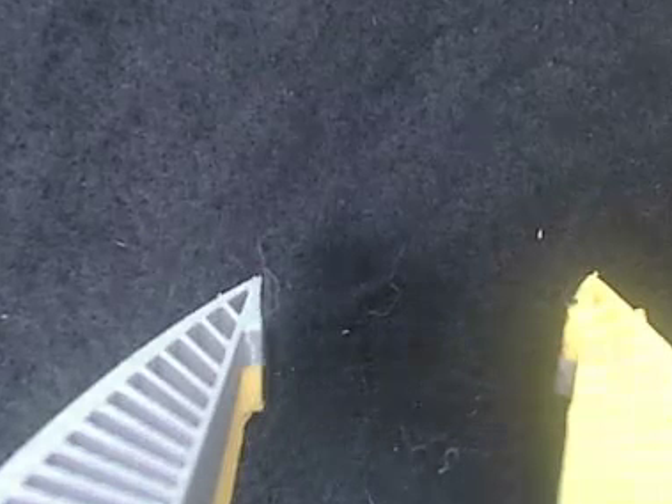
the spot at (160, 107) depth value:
12.9 cm.
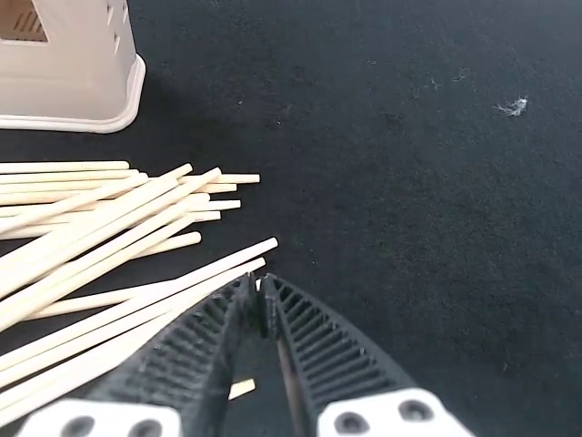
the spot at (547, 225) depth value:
23.4 cm.
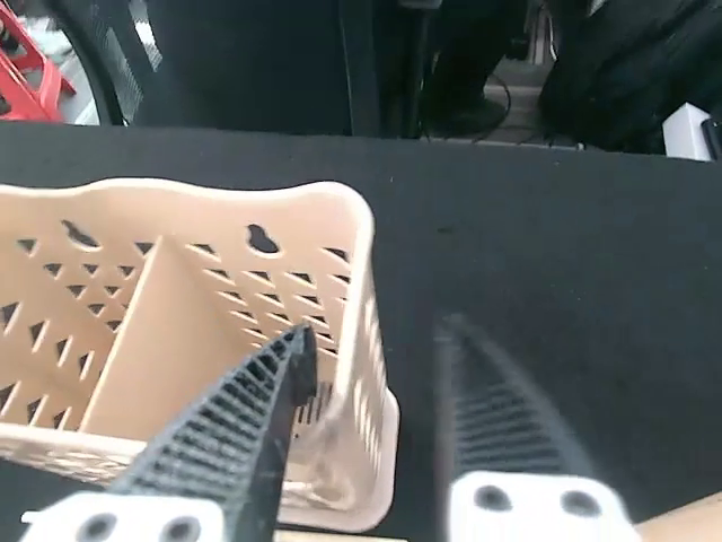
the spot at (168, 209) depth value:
17.6 cm.
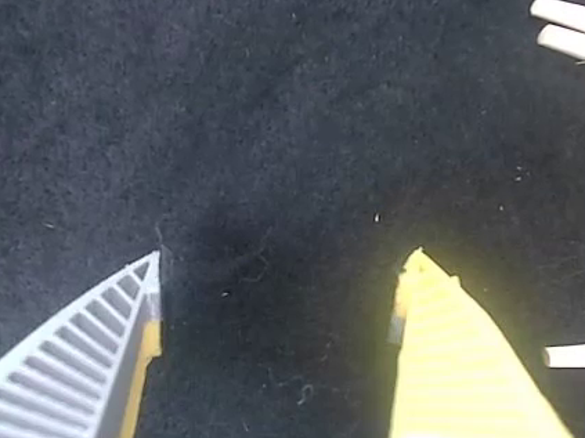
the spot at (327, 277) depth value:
13.6 cm.
